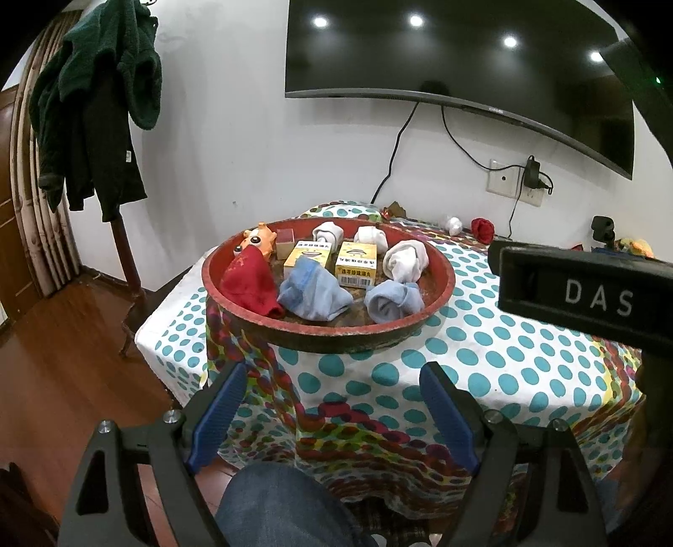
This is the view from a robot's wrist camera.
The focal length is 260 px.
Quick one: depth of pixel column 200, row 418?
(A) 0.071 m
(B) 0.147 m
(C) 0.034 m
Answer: (A) 0.071 m
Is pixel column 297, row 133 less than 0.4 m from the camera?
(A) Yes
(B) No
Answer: (B) No
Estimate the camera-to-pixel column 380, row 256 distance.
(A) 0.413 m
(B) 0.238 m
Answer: (A) 0.413 m
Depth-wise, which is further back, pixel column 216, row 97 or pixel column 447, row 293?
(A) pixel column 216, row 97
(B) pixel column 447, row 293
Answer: (A) pixel column 216, row 97
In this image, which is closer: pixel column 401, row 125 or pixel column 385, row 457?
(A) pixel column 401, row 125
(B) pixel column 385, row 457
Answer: (B) pixel column 385, row 457
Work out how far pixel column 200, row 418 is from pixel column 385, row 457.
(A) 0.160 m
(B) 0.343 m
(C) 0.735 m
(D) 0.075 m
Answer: (B) 0.343 m
